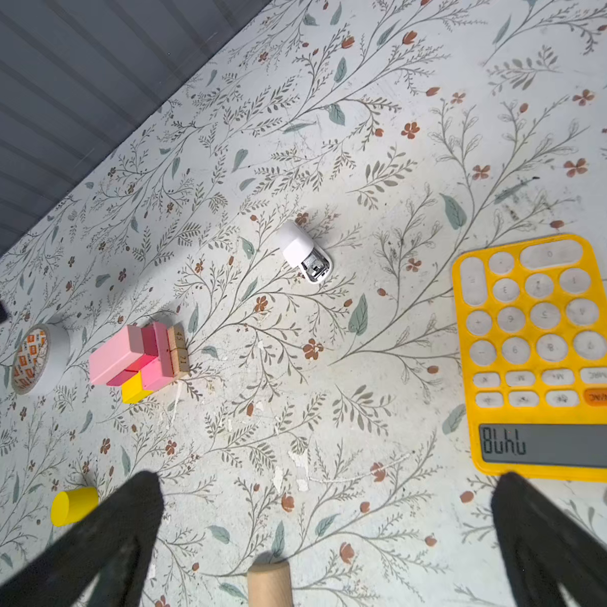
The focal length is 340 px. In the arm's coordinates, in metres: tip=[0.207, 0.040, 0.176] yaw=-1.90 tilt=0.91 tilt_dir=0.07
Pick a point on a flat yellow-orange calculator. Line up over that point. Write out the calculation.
Flat yellow-orange calculator: at (548, 357)
Where the gripper would land: (434, 452)
Gap right in the image: about 0.076 m
Gap up in the image: about 0.051 m
Image right, in the arm's axes = (cos(yaw), sin(yaw)) = (cos(-1.90), sin(-1.90)) = (-0.323, -0.946)
Image up, in the arm's axes = (-sin(yaw), cos(yaw)) = (0.946, -0.323)
Move = gap right * image right + gap up * image up = 0.076 * (-0.323, -0.946) + 0.051 * (0.946, -0.323) = (0.024, -0.088) m
Goal = tip + move = (0.207, 0.040) + (0.024, -0.088) = (0.231, -0.048) m
Length of the move = sqrt(0.024^2 + (-0.088)^2) = 0.091 m
Lined up before the move (within 0.02 m)? 0.091 >= 0.02, so no
